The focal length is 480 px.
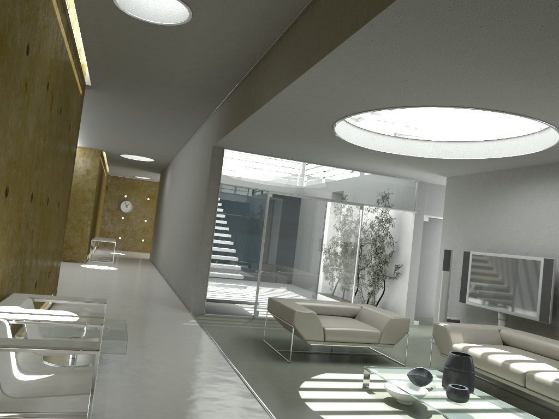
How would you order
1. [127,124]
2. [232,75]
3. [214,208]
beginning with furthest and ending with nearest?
1. [127,124]
2. [214,208]
3. [232,75]

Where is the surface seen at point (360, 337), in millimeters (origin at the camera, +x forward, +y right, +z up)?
(5524, 919, -1467)

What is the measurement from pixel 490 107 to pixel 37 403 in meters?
4.32

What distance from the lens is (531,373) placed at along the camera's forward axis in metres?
4.31

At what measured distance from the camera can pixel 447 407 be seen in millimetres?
3708

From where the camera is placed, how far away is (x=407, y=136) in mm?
6771

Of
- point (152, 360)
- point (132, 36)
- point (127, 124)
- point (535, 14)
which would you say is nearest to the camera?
point (535, 14)

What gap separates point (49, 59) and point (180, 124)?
5.06 m

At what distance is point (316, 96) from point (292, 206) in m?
3.79

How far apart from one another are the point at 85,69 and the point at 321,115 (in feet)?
13.2

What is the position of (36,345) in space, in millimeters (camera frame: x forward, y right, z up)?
(2427, -1219, -683)

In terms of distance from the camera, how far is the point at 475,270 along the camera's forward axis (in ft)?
23.0

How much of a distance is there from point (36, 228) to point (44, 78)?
4.84 feet

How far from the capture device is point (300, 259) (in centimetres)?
824

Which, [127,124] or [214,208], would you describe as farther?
[127,124]

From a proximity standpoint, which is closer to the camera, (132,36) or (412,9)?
(412,9)

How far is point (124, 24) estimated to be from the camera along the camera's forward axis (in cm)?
487

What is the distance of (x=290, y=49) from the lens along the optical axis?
4419mm

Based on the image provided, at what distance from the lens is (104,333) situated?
14.5ft

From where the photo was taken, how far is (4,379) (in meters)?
2.60

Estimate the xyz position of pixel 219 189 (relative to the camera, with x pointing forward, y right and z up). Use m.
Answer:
(7.85, -0.98, 0.33)

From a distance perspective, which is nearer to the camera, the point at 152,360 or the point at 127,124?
the point at 152,360

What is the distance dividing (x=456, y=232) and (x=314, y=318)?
3.61 m
